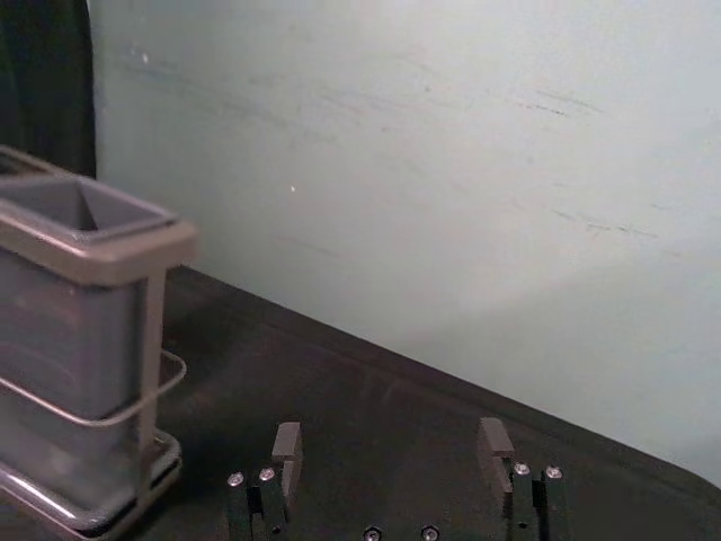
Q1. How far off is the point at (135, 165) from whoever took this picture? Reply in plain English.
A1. Its depth is about 0.873 metres.

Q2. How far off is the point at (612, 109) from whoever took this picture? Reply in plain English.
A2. Its depth is about 0.589 metres.

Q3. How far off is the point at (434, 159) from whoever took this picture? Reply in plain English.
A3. Its depth is about 0.687 metres.

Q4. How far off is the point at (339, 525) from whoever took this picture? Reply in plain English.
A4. Its depth is about 0.273 metres.

